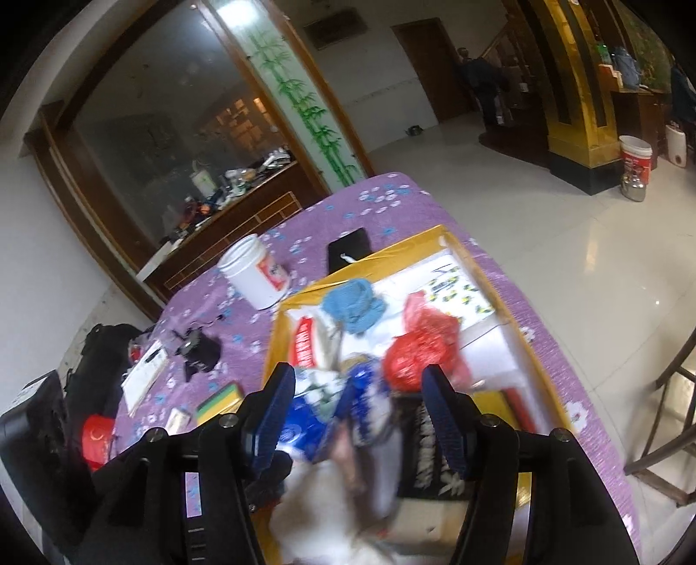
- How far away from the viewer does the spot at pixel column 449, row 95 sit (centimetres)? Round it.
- approx. 340 centimetres
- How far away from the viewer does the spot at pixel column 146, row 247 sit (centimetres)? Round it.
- approx. 134 centimetres
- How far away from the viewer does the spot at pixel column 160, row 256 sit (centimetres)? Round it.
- approx. 125 centimetres
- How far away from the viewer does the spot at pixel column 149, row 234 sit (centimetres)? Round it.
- approx. 132 centimetres
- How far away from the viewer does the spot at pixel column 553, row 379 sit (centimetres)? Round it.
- approx. 16 centimetres
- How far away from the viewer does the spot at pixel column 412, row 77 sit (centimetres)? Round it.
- approx. 320 centimetres
